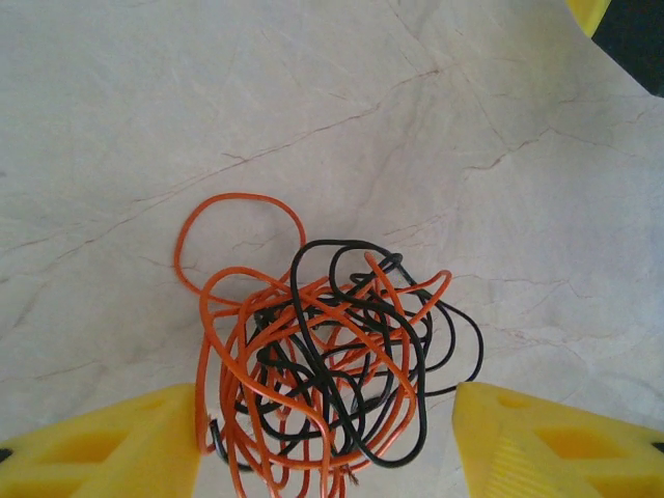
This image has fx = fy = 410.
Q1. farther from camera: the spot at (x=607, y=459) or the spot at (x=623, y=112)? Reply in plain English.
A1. My answer is the spot at (x=623, y=112).

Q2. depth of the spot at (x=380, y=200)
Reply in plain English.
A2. I'd say 165 mm.

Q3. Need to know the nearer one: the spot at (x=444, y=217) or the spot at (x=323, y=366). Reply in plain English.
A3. The spot at (x=323, y=366) is closest.

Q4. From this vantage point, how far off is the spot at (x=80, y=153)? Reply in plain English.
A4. Close to 114 mm.

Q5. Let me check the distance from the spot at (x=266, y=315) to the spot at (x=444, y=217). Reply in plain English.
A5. 96 mm

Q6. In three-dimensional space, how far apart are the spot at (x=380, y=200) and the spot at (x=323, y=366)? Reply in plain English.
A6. Around 74 mm.

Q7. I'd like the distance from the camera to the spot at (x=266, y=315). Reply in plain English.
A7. The depth is 131 mm.

